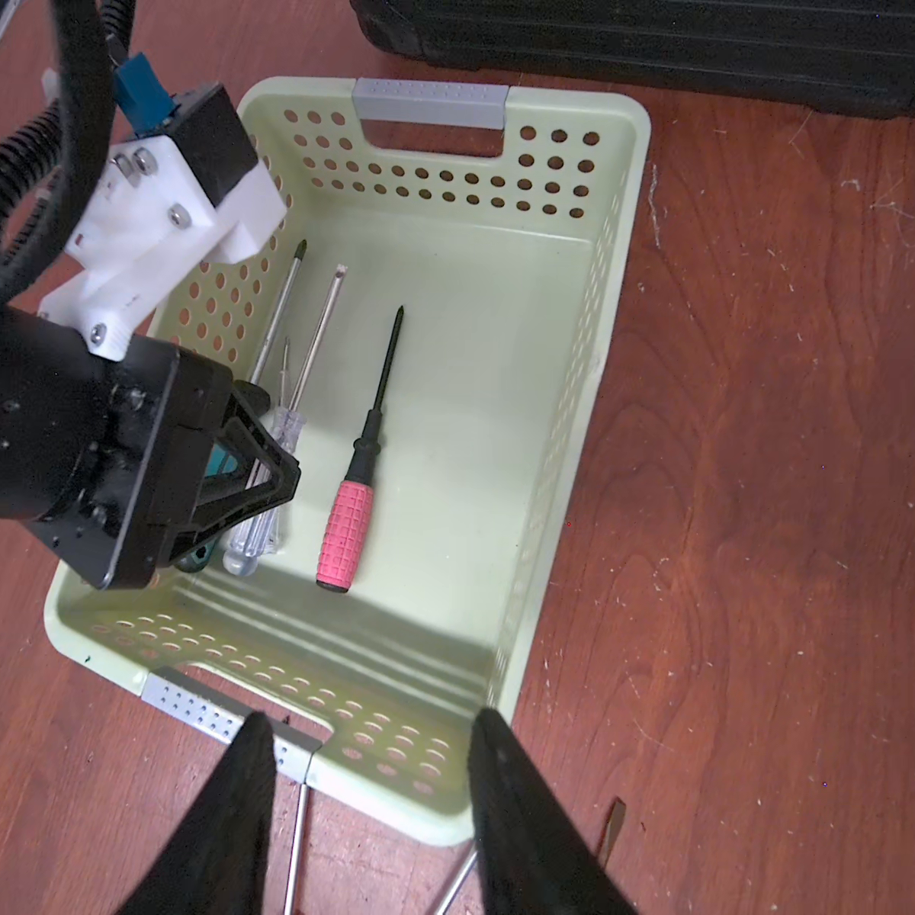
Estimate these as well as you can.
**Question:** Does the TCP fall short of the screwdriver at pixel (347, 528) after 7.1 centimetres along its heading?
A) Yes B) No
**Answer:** A) Yes

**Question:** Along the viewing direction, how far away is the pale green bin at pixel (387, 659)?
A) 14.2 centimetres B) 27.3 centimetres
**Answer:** B) 27.3 centimetres

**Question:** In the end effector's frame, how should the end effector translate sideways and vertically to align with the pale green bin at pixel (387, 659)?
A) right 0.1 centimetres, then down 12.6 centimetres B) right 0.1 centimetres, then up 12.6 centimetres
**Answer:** A) right 0.1 centimetres, then down 12.6 centimetres

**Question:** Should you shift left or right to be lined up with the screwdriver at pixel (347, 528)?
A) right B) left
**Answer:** B) left

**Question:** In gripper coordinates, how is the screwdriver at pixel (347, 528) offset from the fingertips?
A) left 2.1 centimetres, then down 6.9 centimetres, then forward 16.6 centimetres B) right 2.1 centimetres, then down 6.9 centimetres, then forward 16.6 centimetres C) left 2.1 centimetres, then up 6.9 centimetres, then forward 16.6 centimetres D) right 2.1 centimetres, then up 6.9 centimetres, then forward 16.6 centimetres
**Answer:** A) left 2.1 centimetres, then down 6.9 centimetres, then forward 16.6 centimetres

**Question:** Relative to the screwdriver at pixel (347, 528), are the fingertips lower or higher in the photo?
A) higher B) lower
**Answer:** B) lower

